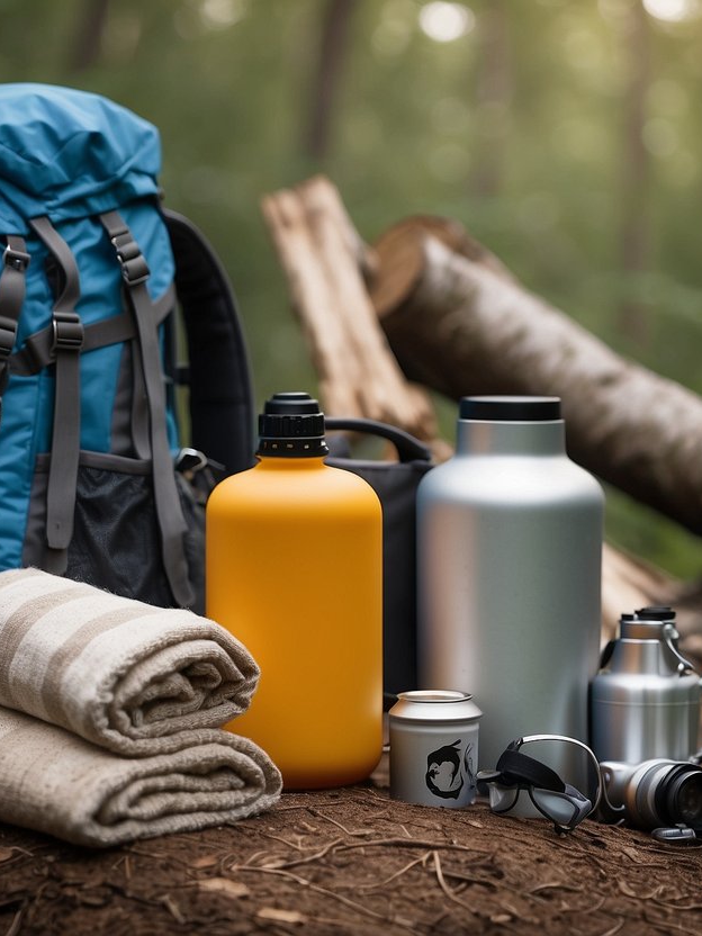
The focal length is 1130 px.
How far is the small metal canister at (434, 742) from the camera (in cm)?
203.7
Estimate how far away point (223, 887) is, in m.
1.61
